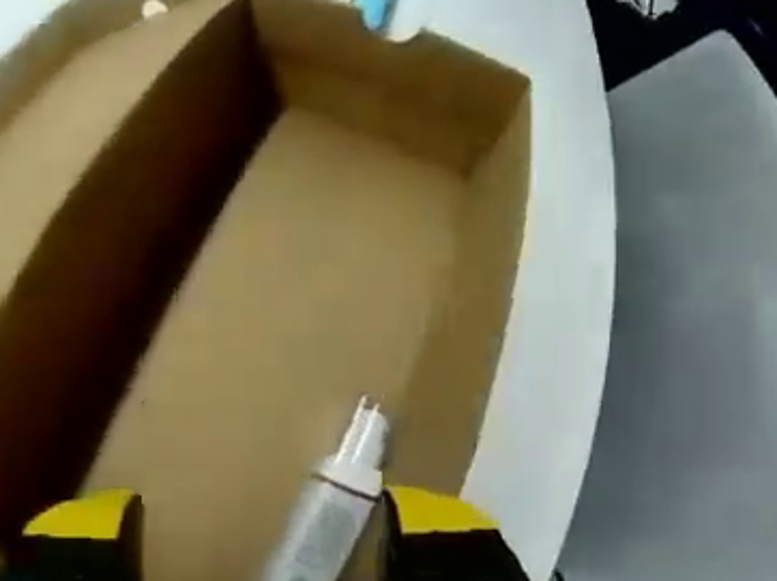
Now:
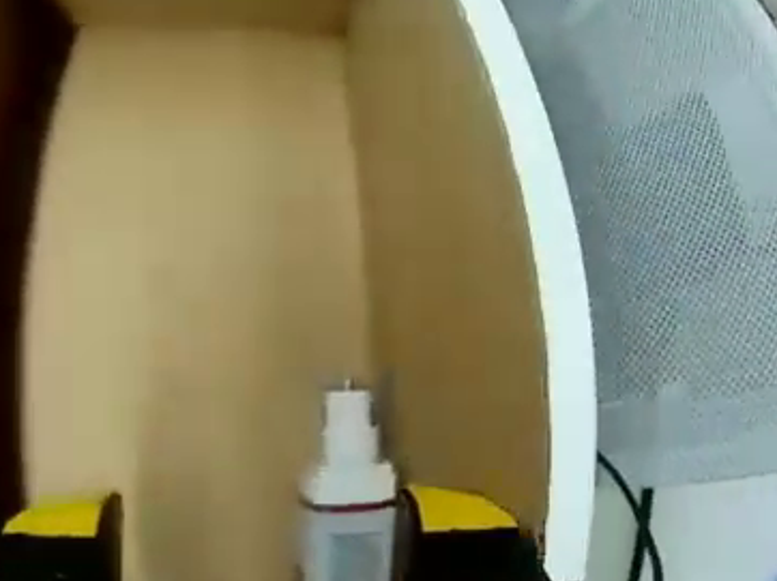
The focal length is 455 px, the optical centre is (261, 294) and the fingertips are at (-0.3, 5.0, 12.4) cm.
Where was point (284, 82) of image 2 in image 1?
[414, 200]
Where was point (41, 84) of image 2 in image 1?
[247, 138]
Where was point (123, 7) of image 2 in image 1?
[321, 104]
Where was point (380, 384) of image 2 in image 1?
[399, 423]
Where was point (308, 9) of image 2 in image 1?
[447, 151]
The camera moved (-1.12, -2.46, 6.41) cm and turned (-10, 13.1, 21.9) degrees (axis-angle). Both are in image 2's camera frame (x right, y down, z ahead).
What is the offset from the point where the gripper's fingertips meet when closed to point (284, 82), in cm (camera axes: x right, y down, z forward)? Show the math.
Match in image 1: (414, 200)
Lens distortion: too large to triangulate
Depth by eye: about 18.0 cm
Right of the camera: about 1.0 cm
Down from the camera: about -9.1 cm
Offset = (right, down, depth) - fingertips = (1.0, -9.1, 18.0) - (-0.3, 5.0, 12.4) = (1.3, -14.1, 5.6) cm
Between the fingers? no
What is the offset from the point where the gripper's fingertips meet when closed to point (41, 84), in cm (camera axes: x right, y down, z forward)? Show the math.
Match in image 1: (247, 138)
Lens distortion: too large to triangulate
Depth by eye: about 16.2 cm
Right of the camera: about -9.3 cm
Down from the camera: about -8.9 cm
Offset = (right, down, depth) - fingertips = (-9.3, -8.9, 16.2) - (-0.3, 5.0, 12.4) = (-9.0, -13.9, 3.8) cm
Between the fingers? no
